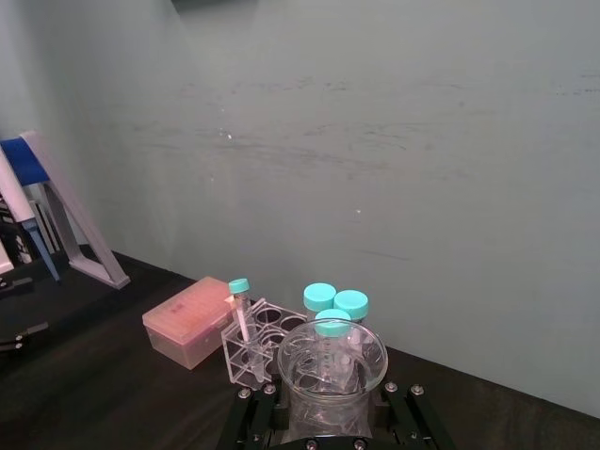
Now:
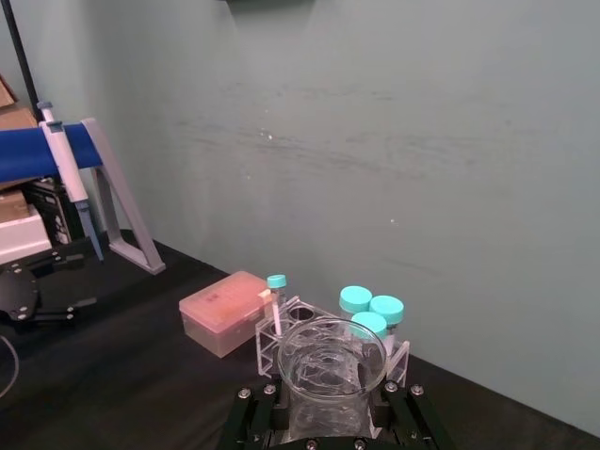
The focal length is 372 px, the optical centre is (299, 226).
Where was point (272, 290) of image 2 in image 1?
[235, 295]
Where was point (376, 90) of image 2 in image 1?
[330, 82]
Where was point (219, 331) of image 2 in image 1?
[186, 343]
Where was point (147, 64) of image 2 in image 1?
[94, 70]
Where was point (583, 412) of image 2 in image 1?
[554, 380]
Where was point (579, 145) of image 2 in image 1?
[529, 123]
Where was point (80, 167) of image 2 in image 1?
[23, 184]
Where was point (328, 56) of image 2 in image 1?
[279, 49]
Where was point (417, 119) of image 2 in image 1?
[373, 107]
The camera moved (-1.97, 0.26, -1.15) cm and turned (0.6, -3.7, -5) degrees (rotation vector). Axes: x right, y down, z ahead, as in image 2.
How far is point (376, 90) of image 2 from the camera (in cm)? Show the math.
In image 1: (330, 82)
Lens distortion: small
Corrected for the turn = (330, 82) rotated by (-0.6, 3.7, 5) degrees = (367, 90)
Shift in x = 367 - 376 = -9 px, too small to triangulate
Depth ≈ 68.9 cm
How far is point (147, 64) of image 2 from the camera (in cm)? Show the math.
In image 1: (94, 70)
Lens distortion: small
Corrected for the turn = (94, 70) rotated by (-0.6, 3.7, 5) degrees = (139, 64)
Shift in x = 139 - 147 = -8 px, too small to triangulate
Depth ≈ 108.6 cm
